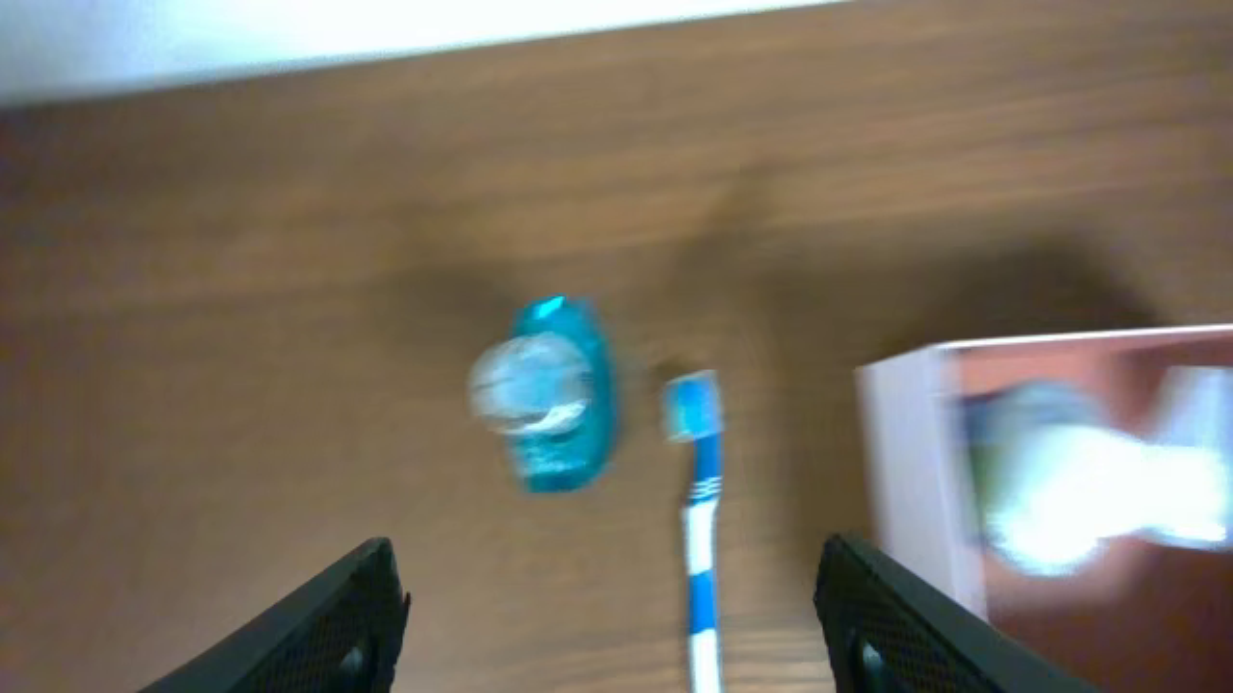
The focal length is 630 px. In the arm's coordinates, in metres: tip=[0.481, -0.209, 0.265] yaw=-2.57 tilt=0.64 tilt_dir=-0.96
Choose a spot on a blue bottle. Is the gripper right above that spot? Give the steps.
Blue bottle: pixel (542, 376)
Where the gripper would land: (627, 491)
Gap right in the picture ≈ -0.027 m
Gap up in the picture ≈ 0.043 m
Picture right, in the arm's axes = (cos(yaw), sin(yaw)) = (cos(-2.57), sin(-2.57)) = (-0.841, -0.541)
Picture up, in the arm's axes = (-sin(yaw), cos(yaw)) = (0.541, -0.841)
Move = gap right · picture right + gap up · picture up = -0.027 · (-0.841, -0.541) + 0.043 · (0.541, -0.841) = (0.046, -0.022) m
Target = tip + move = (0.481, -0.209) + (0.046, -0.022) = (0.527, -0.231) m
Distance to move = √(0.046² + (-0.022)²) = 0.051 m
Lined up (within 0.02 m)? 0.051 ≥ 0.02, so no
